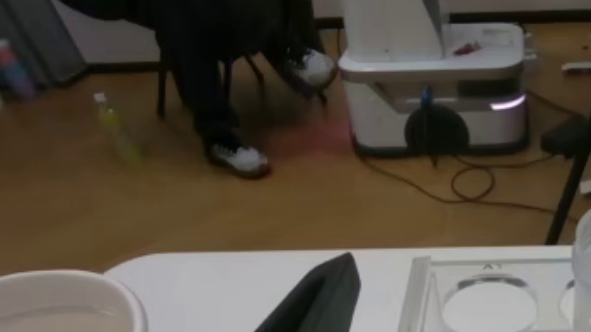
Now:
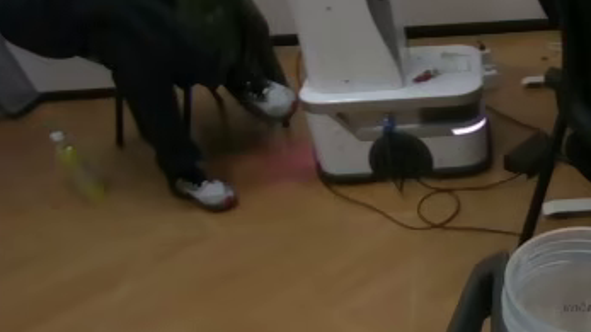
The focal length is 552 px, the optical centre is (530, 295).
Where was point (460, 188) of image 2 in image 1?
[495, 165]
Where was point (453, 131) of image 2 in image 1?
[492, 106]
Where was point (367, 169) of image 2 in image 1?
[402, 142]
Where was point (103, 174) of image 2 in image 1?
[142, 140]
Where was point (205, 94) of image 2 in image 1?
[246, 69]
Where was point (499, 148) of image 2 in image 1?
[537, 129]
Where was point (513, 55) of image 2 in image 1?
[554, 43]
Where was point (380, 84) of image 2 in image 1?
[421, 55]
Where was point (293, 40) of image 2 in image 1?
[338, 22]
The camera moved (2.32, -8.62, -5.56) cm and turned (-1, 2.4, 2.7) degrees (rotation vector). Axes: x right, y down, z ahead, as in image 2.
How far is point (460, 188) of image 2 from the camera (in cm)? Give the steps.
Same point in image 1: (495, 165)
Lens distortion: small
With the camera's turn undone = (495, 165) rotated by (1, -2.4, -2.7) degrees = (465, 157)
Parallax in y = 157 - 188 = -31 px
Pixels from centre = 157 - 295 = -138 px
Depth = (focal length * move down - pixels from centre * move ahead) / parallax = (552 * (-8.62) - (-138) * (-5.56)) / (-31) = (-4758.24 - 767.28) / (-31) = -5525.52 / (-31) = 178.2 cm
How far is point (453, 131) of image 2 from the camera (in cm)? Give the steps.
Same point in image 1: (492, 106)
Lens distortion: small
With the camera's turn undone = (492, 106) rotated by (1, -2.4, -2.7) degrees = (459, 97)
Parallax in y = 97 - 131 = -34 px
Pixels from centre = 97 - 295 = -198 px
Depth = (focal length * move down - pixels from centre * move ahead) / parallax = (552 * (-8.62) - (-198) * (-5.56)) / (-34) = (-4758.24 - 1100.88) / (-34) = -5859.12 / (-34) = 172.3 cm
